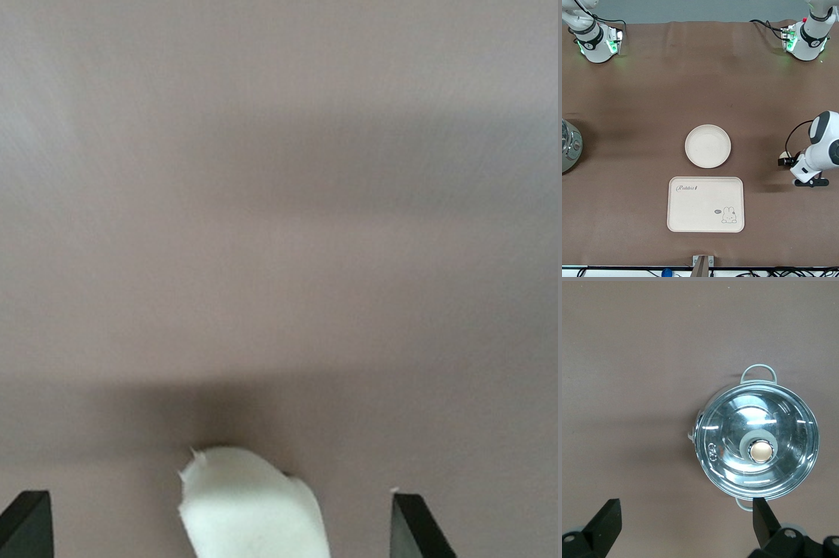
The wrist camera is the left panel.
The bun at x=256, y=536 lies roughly 0.024 metres from the fingertips.
